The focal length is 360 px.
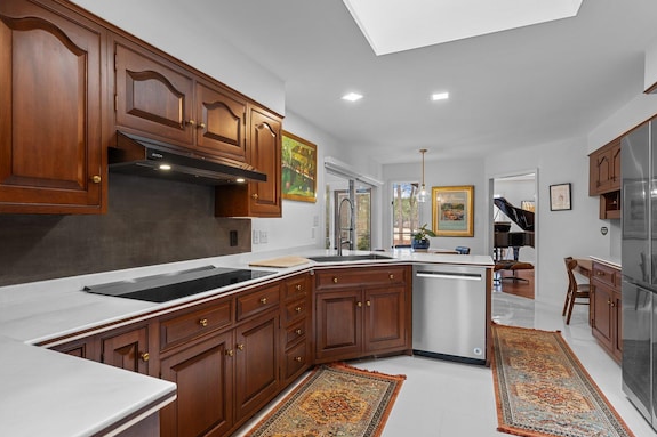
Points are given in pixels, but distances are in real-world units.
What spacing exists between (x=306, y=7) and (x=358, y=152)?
11.9 feet

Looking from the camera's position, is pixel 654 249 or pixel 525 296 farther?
pixel 525 296

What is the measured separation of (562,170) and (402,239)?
9.73 ft

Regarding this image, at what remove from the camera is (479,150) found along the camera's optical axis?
570cm

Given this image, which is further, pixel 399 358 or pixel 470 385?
pixel 399 358

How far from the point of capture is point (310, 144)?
398cm

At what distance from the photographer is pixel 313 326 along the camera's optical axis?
280 centimetres

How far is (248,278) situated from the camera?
81.2 inches

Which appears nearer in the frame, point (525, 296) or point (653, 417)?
point (653, 417)

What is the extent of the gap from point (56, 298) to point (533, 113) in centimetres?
430

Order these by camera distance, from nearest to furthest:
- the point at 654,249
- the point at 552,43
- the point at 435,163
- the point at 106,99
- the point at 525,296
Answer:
the point at 106,99, the point at 654,249, the point at 552,43, the point at 525,296, the point at 435,163

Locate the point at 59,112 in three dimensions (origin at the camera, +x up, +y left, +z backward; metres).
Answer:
(0.40, 1.02, -1.39)

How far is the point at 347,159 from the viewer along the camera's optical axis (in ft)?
17.1

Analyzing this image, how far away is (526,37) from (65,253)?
281 cm

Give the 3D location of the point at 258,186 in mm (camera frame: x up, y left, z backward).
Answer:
(228, 499, -2587)

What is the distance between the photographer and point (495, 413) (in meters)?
2.17

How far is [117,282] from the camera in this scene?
1840mm

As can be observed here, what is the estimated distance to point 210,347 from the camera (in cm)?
172

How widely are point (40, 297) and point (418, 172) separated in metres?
6.22

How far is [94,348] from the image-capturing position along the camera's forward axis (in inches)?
48.0

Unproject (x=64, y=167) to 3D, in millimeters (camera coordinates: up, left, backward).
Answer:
(197, 1018, -1404)

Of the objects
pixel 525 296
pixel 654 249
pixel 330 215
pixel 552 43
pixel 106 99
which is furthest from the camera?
pixel 525 296

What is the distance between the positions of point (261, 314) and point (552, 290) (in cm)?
465
